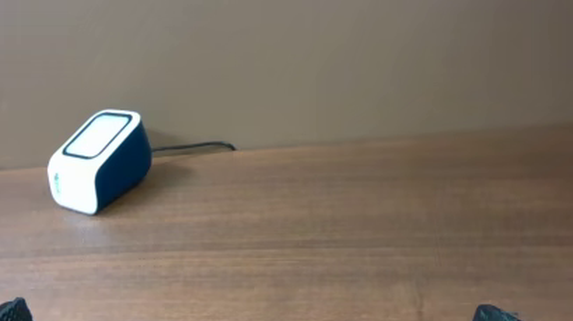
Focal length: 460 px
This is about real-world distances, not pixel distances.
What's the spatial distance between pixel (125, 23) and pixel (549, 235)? approx. 52.1cm
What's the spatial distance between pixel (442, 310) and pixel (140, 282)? approx. 25.3cm
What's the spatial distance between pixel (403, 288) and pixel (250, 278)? approx. 12.6cm
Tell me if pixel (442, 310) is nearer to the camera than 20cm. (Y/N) N
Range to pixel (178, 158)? approx. 64.0cm
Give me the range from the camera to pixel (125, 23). approx. 56.6cm
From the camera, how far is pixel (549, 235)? approx. 40.6cm
